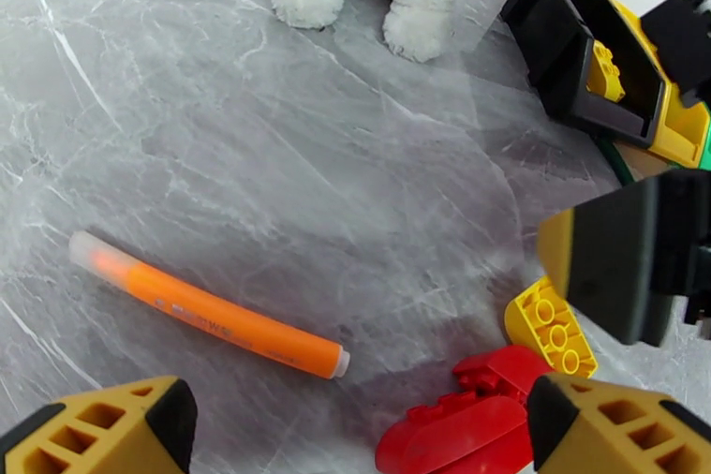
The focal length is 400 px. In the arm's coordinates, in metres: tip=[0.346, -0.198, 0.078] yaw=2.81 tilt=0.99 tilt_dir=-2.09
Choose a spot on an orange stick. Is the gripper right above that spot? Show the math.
Orange stick: pixel (313, 354)
Where the gripper would land: (318, 399)
Gap right in the image ≈ -0.005 m
Gap up in the image ≈ 0.018 m
Image right, in the arm's axes = (cos(yaw), sin(yaw)) = (cos(2.81), sin(2.81)) = (-0.946, 0.326)
Image up, in the arm's axes = (-sin(yaw), cos(yaw)) = (-0.326, -0.946)
Move = gap right × image right + gap up × image up = -0.005 × (-0.946, 0.326) + 0.018 × (-0.326, -0.946) = (-0.001, -0.019) m
Goal = tip + move = (0.346, -0.198) + (-0.001, -0.019) = (0.345, -0.217) m
Length of the move = √((-0.001)² + (-0.019)²) = 0.019 m
Lined up (within 0.02 m)? 0.019 < 0.02, so yes
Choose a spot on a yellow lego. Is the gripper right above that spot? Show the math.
Yellow lego: pixel (540, 318)
Where the gripper would land: (318, 399)
Gap right in the image ≈ 0.104 m
Gap up in the image ≈ 0.035 m
Image right, in the arm's axes = (cos(yaw), sin(yaw)) = (cos(2.81), sin(2.81)) = (-0.946, 0.326)
Image up, in the arm's axes = (-sin(yaw), cos(yaw)) = (-0.326, -0.946)
Move = gap right × image right + gap up × image up = 0.104 × (-0.946, 0.326) + 0.035 × (-0.326, -0.946) = (-0.110, 0.001) m
Goal = tip + move = (0.346, -0.198) + (-0.110, 0.001) = (0.236, -0.197) m
Length of the move = √((-0.110)² + 0.001²) = 0.110 m
Lined up (within 0.02 m)? 0.110 ≥ 0.02, so no
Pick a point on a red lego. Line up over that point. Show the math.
Red lego: pixel (472, 439)
Where the gripper would land: (318, 399)
Gap right in the image ≈ 0.055 m
Gap up in the image ≈ -0.019 m
Image right, in the arm's axes = (cos(yaw), sin(yaw)) = (cos(2.81), sin(2.81)) = (-0.946, 0.326)
Image up, in the arm's axes = (-sin(yaw), cos(yaw)) = (-0.326, -0.946)
Move = gap right × image right + gap up × image up = 0.055 × (-0.946, 0.326) + (-0.019) × (-0.326, -0.946) = (-0.046, 0.036) m
Goal = tip + move = (0.346, -0.198) + (-0.046, 0.036) = (0.300, -0.162) m
Length of the move = √((-0.046)² + 0.036²) = 0.058 m
Already lined up (within 0.02 m)? 0.058 ≥ 0.02, so no
